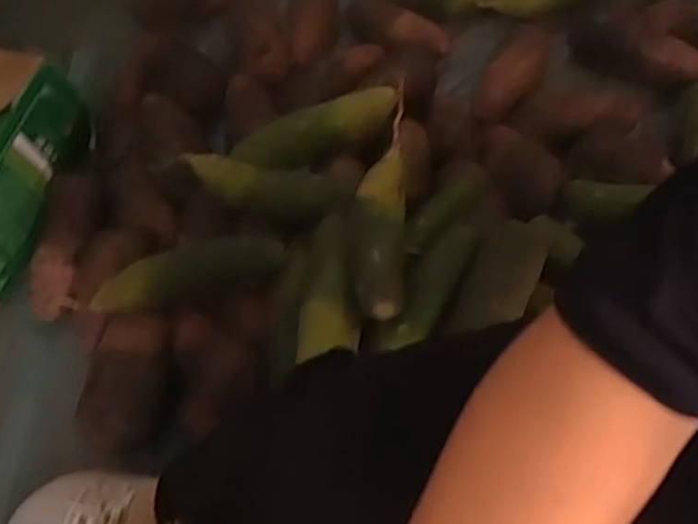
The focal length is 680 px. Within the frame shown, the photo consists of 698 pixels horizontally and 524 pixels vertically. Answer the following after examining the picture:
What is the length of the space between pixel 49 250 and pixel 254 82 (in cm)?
32.7

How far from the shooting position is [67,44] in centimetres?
103.7

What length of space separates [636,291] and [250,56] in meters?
0.76

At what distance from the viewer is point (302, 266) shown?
68.7 centimetres

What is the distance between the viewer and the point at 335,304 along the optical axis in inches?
25.27

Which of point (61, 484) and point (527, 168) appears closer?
point (61, 484)

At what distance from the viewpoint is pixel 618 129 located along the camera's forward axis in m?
0.81

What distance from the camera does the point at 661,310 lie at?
215mm

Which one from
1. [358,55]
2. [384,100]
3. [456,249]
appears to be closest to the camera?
[456,249]

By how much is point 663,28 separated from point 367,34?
386mm

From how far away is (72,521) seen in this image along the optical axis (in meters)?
0.62

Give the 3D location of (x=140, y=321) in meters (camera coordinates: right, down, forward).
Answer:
(-0.209, 0.059, 0.692)

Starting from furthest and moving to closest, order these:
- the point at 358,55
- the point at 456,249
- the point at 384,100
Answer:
the point at 358,55 > the point at 384,100 > the point at 456,249

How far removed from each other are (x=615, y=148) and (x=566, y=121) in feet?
0.22

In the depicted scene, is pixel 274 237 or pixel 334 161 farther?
pixel 334 161

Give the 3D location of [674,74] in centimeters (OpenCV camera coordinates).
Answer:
(41.0, -23.7, 84.7)

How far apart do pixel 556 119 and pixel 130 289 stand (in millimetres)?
523

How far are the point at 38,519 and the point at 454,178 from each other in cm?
55.3

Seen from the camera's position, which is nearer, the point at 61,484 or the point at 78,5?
the point at 61,484

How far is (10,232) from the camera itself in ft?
2.56

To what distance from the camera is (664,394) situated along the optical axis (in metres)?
0.22

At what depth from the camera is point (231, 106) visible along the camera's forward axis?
0.85 meters

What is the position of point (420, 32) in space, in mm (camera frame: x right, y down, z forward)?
(97, -310, 919)
